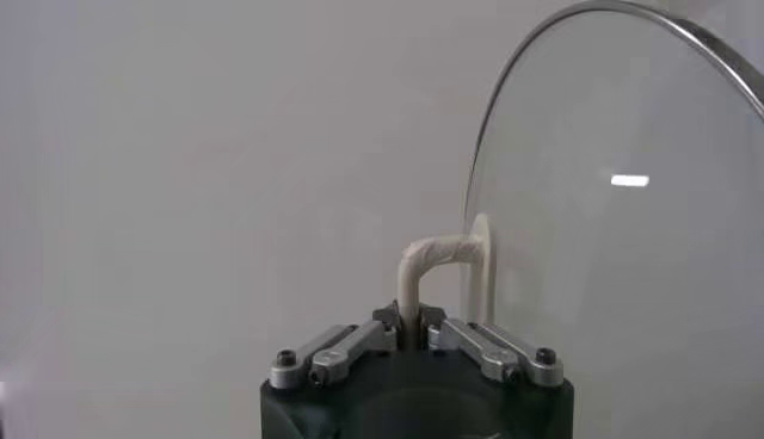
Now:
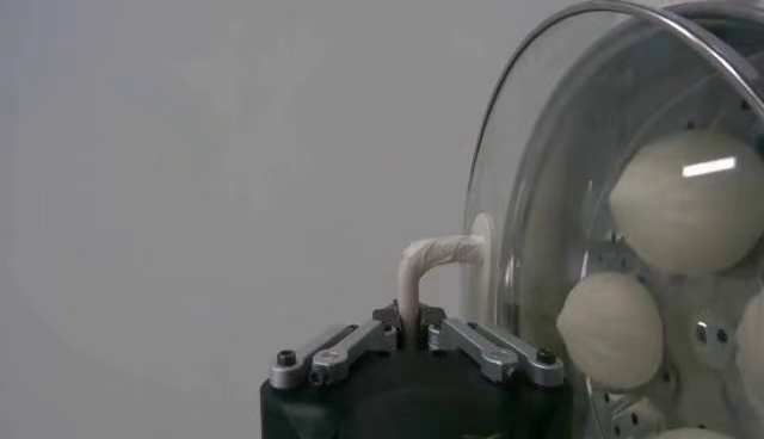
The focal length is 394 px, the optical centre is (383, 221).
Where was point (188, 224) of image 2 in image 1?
[289, 22]
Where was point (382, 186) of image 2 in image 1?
out of view
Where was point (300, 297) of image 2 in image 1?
[396, 52]
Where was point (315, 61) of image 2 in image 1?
out of view
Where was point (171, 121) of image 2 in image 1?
out of view
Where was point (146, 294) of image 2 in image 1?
[271, 88]
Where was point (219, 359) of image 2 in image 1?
[339, 123]
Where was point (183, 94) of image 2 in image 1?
out of view
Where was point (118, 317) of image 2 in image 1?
[256, 113]
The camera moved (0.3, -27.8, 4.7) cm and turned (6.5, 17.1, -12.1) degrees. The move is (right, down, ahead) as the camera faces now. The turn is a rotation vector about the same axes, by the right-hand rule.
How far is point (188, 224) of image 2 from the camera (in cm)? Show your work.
Match in image 1: (289, 22)
Lens distortion: small
Without the rotation = (289, 22) rotated by (-6.5, -17.1, 12.1) degrees = (205, 29)
Parallax in y = 29 - 224 = -195 px
Pixels from centre = 29 - 221 = -192 px
Depth = (focal length * move down - pixels from centre * move ahead) / parallax = (394 * (-27.8) - (-192) * 4.7) / (-195) = (-10953.2 - (-902.4)) / (-195) = -10050.8 / (-195) = 51.5 cm
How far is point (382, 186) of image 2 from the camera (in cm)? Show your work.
Match in image 1: out of view, so can't triangulate
Depth by eye ≈ 52.6 cm
